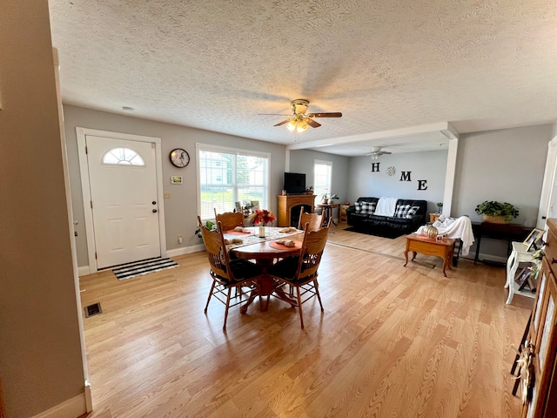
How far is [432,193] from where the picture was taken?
6656 mm

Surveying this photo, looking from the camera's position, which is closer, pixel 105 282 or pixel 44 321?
pixel 44 321

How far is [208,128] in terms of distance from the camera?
163 inches

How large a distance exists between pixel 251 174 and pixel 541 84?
14.3 ft

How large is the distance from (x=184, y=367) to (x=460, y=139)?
18.0ft

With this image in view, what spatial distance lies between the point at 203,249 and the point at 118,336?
2.48 m

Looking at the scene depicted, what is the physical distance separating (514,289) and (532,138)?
2.73 m

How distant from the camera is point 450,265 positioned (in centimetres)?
380

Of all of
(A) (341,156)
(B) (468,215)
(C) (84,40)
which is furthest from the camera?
(A) (341,156)

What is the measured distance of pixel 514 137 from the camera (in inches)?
151

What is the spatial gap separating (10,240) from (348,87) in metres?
2.73

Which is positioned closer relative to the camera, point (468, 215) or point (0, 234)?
point (0, 234)

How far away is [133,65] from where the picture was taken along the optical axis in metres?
1.93

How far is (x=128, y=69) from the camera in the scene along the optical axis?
199 centimetres

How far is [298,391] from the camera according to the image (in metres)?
1.51

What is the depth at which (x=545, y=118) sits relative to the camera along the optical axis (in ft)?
10.8

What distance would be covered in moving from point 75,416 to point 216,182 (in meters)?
3.70

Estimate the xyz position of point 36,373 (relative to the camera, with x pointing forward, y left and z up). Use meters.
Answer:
(1.20, 1.28, -0.87)

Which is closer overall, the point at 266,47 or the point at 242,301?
the point at 266,47

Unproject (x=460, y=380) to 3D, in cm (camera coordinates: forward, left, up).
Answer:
(161, -130, -122)

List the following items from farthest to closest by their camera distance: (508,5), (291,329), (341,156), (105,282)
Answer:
(341,156) > (105,282) > (291,329) > (508,5)

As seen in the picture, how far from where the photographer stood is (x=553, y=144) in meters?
3.28

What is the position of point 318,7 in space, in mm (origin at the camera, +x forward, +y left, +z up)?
(1264, -226, 1126)
